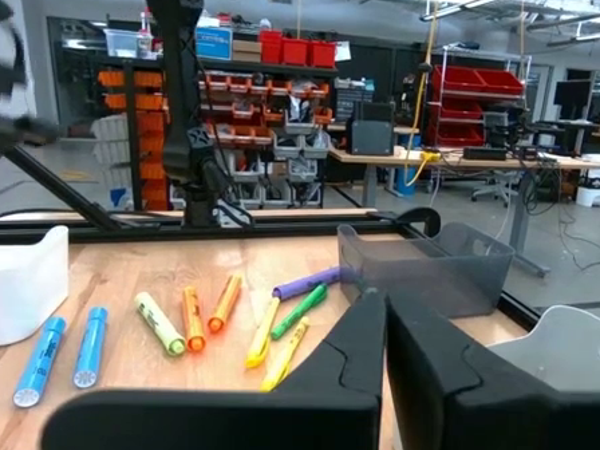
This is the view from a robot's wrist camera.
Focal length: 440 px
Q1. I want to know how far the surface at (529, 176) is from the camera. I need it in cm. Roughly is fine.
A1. Approximately 283 cm

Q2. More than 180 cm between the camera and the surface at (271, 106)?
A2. Yes

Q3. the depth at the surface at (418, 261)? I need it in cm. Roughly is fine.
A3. Approximately 47 cm

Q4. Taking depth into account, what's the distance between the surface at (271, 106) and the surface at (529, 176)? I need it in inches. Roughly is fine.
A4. Approximately 71 in

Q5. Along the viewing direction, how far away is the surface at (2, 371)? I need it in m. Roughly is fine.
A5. Approximately 0.40 m

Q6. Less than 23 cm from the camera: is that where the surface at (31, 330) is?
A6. No

